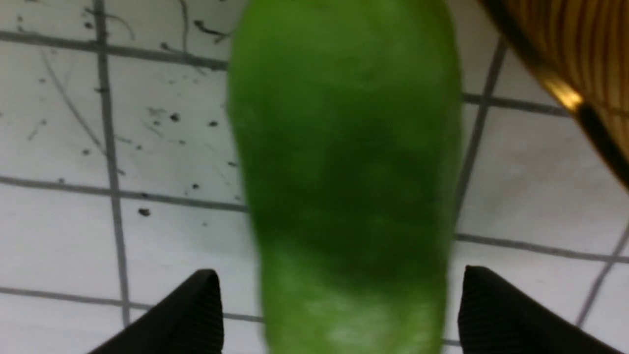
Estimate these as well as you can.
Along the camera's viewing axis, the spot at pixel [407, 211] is 0.093 m out.
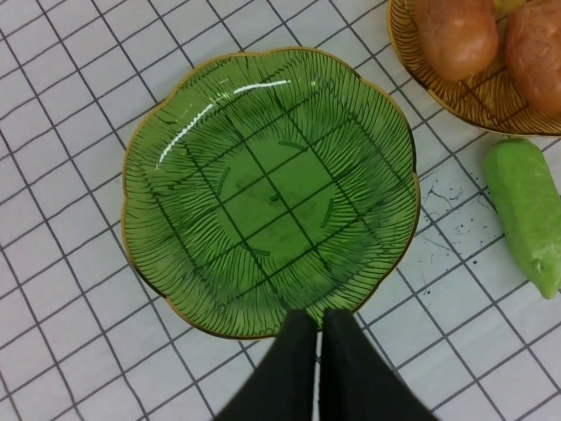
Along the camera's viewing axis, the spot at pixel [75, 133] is 0.515 m out.
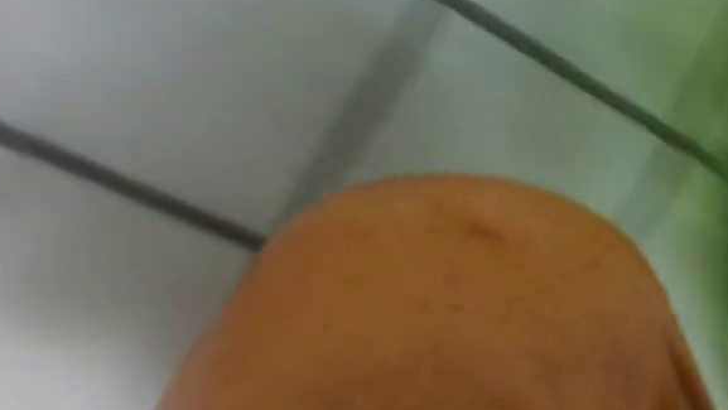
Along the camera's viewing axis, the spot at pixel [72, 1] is 0.141 m out.
